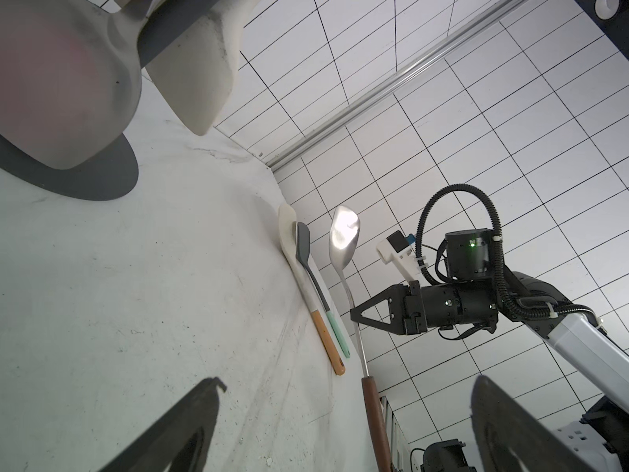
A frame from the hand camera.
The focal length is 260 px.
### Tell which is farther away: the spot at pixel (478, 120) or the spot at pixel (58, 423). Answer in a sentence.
The spot at pixel (478, 120) is deeper.

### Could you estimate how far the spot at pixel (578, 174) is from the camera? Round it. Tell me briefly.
Maybe 60 centimeters.

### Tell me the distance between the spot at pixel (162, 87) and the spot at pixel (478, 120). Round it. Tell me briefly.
74 centimeters or so.

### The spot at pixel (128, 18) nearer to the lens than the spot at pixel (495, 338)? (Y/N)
Y

